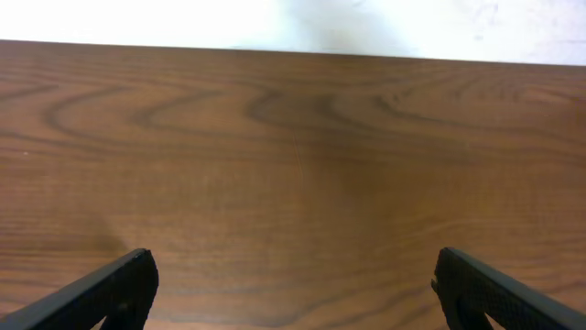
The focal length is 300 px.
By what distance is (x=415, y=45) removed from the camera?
40.0 cm

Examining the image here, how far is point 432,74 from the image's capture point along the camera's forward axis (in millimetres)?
417

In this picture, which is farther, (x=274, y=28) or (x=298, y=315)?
(x=274, y=28)

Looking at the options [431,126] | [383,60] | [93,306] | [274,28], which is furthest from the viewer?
[383,60]

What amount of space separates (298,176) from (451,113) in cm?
23.0

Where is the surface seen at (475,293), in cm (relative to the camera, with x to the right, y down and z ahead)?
(4.7, 3.3, 7.5)

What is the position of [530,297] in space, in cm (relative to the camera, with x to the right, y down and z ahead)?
(5.1, 2.8, 6.2)

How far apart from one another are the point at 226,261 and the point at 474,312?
27.6 centimetres

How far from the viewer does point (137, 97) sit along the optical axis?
0.372 m

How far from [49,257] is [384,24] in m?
0.458

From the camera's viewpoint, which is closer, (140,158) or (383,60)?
(140,158)

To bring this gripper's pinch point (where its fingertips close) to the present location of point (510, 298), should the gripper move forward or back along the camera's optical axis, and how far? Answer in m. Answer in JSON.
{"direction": "back", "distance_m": 0.031}

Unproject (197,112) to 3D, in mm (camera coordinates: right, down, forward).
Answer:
(-117, -64, 372)

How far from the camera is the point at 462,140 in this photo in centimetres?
38.8

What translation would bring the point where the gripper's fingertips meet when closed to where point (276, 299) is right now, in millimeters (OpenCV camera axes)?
(-14, 108, 218)

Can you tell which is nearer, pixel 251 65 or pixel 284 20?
pixel 284 20

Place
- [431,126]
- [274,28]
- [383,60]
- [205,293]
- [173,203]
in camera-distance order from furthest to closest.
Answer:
[383,60] → [431,126] → [274,28] → [173,203] → [205,293]

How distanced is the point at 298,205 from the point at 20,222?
0.302 m

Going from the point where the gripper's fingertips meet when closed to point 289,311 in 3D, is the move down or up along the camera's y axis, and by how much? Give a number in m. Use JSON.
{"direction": "down", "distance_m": 0.119}

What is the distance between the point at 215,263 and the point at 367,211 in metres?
0.181

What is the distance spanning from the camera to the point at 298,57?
1.340ft

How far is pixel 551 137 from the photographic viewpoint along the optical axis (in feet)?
1.316

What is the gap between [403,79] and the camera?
16.17 inches

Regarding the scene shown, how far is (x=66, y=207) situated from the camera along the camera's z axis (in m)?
0.325

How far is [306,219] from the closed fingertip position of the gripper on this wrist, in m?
0.249

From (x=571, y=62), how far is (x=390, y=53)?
277mm

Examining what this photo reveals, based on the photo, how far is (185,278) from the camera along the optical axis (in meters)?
0.312
